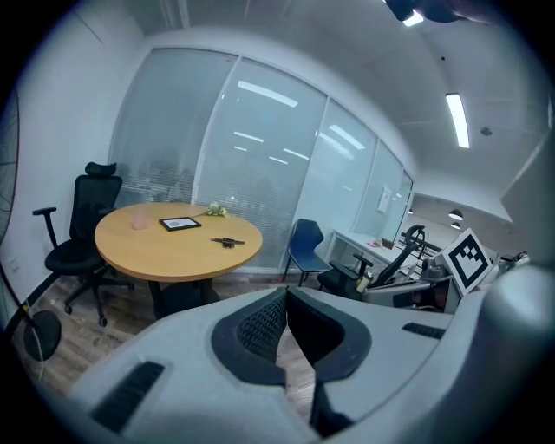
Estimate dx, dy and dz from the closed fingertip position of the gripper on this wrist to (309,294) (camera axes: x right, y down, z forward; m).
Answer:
(0.015, 0.006, -0.013)

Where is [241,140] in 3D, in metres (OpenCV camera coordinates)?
(-0.366, -0.761, 1.076)

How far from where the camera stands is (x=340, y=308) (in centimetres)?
6.8

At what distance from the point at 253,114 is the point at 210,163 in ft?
2.03

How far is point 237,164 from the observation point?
113.6 cm

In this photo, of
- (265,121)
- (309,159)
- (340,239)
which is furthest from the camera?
(340,239)

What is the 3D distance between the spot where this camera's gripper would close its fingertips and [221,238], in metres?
0.61

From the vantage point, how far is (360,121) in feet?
4.57

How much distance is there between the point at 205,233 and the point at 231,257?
245 mm

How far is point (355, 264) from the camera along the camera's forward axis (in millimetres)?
2219

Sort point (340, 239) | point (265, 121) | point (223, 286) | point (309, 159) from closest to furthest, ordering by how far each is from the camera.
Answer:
point (265, 121)
point (223, 286)
point (309, 159)
point (340, 239)

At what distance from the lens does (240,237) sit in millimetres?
743

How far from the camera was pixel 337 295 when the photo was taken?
87.1cm

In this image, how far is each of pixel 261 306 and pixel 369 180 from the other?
7.398ft

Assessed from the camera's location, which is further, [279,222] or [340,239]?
[340,239]

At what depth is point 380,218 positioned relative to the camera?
6.874ft

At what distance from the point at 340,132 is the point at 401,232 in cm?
293.4

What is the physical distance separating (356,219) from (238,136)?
1.92 meters

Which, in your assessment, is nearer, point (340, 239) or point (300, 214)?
point (300, 214)

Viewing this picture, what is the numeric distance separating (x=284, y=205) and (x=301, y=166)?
0.46 meters

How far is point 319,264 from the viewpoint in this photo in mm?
1358

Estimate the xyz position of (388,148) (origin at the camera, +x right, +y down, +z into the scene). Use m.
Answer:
(1.856, -1.255, 1.691)

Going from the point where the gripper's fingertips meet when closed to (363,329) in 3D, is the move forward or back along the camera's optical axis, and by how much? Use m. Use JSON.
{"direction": "back", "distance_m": 0.064}

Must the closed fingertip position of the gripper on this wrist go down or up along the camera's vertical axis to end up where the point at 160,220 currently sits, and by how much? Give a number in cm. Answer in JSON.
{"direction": "up", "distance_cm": 5.9}

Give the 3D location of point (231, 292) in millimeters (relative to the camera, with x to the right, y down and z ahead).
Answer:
(-485, 707, 1162)

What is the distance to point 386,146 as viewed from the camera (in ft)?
5.43
